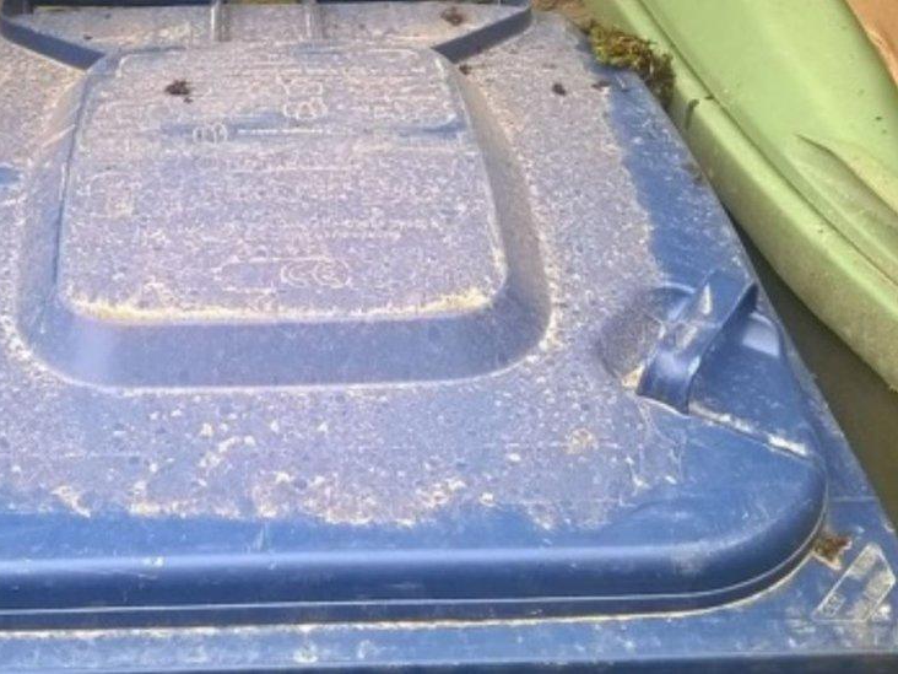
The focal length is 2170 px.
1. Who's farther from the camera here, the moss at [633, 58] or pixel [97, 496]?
The moss at [633, 58].
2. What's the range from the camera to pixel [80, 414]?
135.3 centimeters.
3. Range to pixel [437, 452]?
133.2 centimeters.
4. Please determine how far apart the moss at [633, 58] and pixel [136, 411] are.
57.6 centimeters.
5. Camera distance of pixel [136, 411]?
135.2 centimeters.
